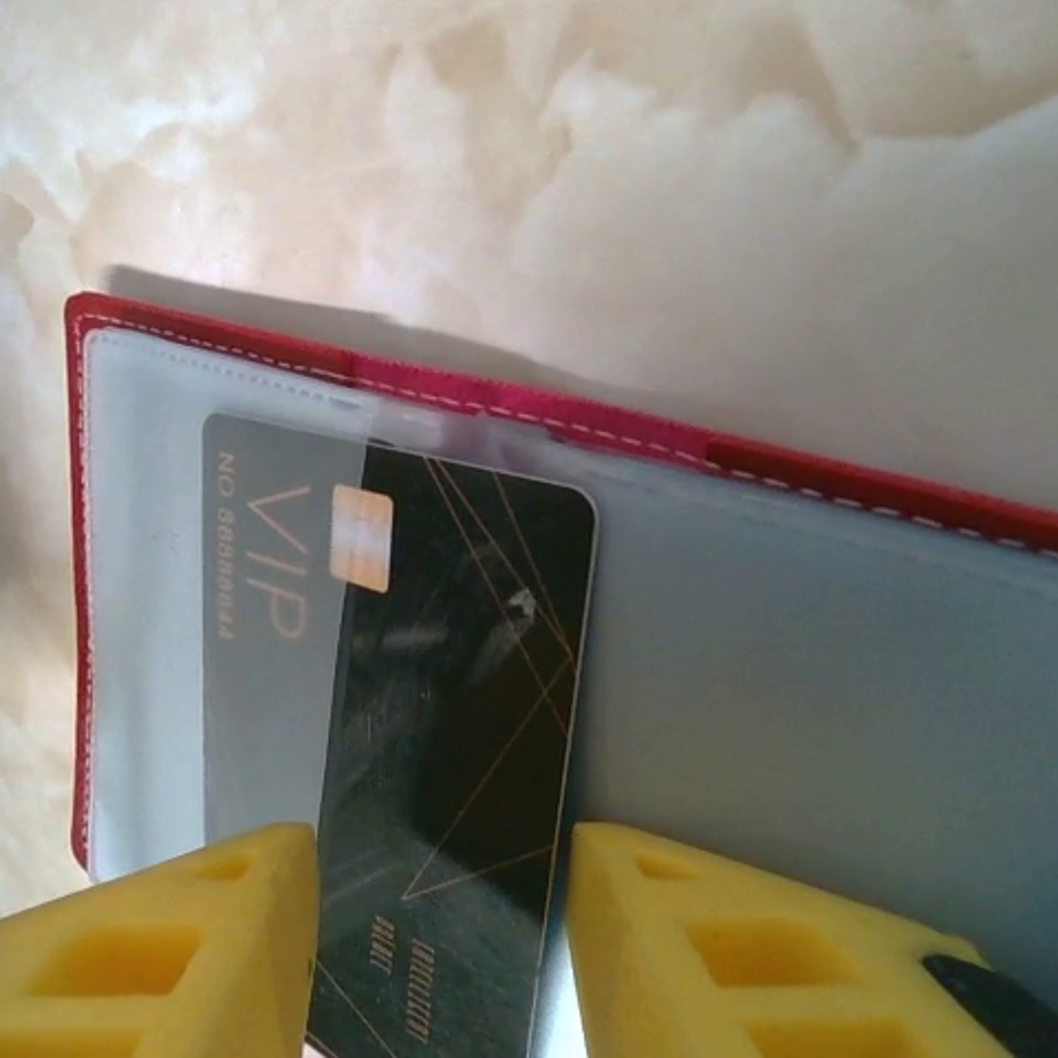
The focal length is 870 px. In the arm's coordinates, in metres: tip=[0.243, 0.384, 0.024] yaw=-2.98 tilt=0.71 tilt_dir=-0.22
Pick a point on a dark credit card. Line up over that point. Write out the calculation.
Dark credit card: at (452, 640)
Spot straight below the gripper: (491, 833)
Offset right in the image ~ -0.006 m
Offset up in the image ~ 0.022 m
Image right, in the arm's axes = (cos(yaw), sin(yaw)) = (cos(-2.98), sin(-2.98)) = (-0.987, -0.161)
Image up, in the arm's axes = (-sin(yaw), cos(yaw)) = (0.161, -0.987)
Move = offset right * image right + offset up * image up = -0.006 * (-0.987, -0.161) + 0.022 * (0.161, -0.987) = (0.009, -0.021) m
Goal = tip + move = (0.243, 0.384) + (0.009, -0.021) = (0.252, 0.363) m
Distance to move = sqrt(0.009**2 + (-0.021)**2) = 0.023 m
Lined up already (within 0.02 m)? 0.023 >= 0.02, so no
